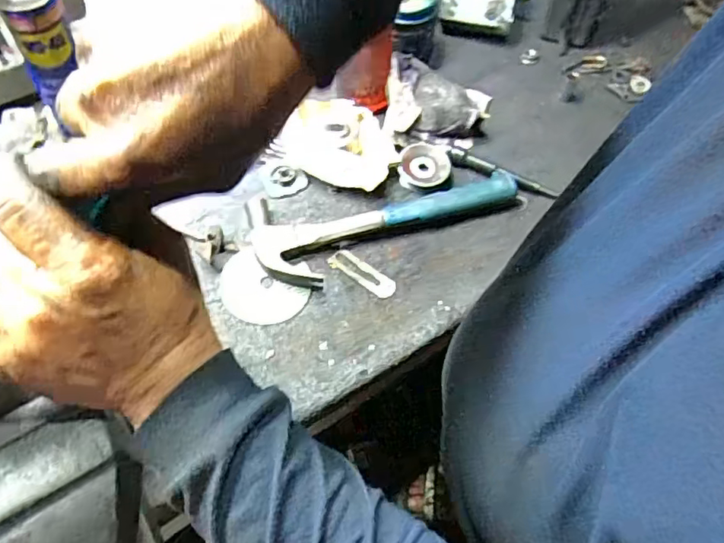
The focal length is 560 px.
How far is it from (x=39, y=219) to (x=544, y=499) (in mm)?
284

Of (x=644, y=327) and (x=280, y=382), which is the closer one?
(x=644, y=327)

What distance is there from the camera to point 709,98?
0.245 metres

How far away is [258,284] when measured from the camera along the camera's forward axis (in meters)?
0.650

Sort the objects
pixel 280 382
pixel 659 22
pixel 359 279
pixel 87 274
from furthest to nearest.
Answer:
pixel 659 22
pixel 359 279
pixel 280 382
pixel 87 274

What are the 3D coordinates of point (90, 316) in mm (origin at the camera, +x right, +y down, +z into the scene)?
(-120, 20, 249)

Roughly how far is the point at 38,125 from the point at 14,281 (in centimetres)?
58.4

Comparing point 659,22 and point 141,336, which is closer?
point 141,336

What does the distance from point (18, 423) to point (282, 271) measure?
1.195 ft

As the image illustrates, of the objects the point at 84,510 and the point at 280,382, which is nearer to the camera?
the point at 84,510

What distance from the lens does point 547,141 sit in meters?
0.776

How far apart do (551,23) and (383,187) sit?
387 millimetres

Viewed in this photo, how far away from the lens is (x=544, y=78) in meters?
0.831

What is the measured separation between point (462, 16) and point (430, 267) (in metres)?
0.415

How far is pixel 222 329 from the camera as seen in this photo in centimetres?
62.1

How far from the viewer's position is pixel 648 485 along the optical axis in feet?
0.710

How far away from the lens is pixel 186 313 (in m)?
0.286

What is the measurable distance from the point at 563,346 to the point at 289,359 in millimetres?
369

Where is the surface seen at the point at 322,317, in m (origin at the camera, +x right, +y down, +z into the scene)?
(-0.045, 0.052, 0.641)

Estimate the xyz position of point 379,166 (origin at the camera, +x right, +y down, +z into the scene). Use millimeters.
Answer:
(22, -133, 716)

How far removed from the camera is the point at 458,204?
703 mm

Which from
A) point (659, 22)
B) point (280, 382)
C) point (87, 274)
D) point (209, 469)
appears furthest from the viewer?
point (659, 22)

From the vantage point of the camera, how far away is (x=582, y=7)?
0.834 m
